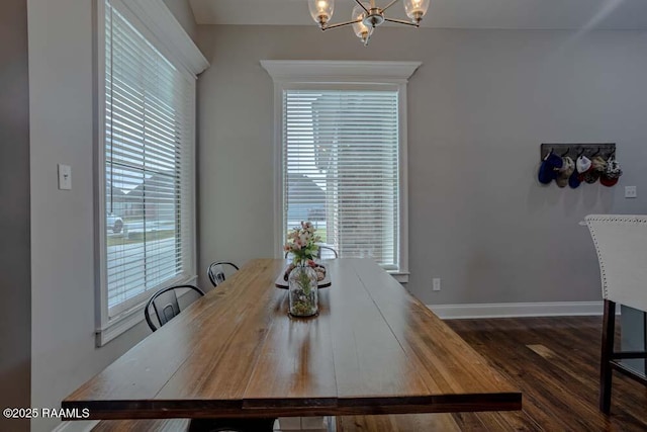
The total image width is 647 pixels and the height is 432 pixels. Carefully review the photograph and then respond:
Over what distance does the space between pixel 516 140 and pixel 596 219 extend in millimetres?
1846

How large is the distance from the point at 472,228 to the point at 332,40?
7.67 feet

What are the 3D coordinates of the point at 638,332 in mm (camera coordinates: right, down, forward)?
(1808, 667, 1910)

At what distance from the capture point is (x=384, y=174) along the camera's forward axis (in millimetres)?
3371

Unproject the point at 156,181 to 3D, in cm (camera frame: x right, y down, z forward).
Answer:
(-125, -26, 249)

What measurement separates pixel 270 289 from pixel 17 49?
1436mm

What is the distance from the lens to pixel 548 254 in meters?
3.42

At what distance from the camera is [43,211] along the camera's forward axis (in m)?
1.42

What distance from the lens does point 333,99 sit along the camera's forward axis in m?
3.32

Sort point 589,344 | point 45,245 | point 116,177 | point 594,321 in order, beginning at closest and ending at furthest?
point 45,245 → point 116,177 → point 589,344 → point 594,321

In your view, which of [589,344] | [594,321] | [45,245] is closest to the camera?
[45,245]

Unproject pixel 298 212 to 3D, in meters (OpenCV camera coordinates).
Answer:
(-0.25, -0.03, 3.34)

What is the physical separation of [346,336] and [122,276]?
5.21 feet

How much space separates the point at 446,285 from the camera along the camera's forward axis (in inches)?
133

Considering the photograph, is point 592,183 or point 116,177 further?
point 592,183

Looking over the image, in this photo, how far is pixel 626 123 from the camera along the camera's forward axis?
11.2 ft

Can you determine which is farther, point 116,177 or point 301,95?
point 301,95

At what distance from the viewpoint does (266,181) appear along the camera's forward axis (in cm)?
330

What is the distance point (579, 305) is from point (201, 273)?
3.86 metres

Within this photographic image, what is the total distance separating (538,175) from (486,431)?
104 inches

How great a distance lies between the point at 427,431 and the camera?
1690 millimetres

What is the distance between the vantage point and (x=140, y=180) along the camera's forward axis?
2.24 meters

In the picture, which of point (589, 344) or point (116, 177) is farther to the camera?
point (589, 344)
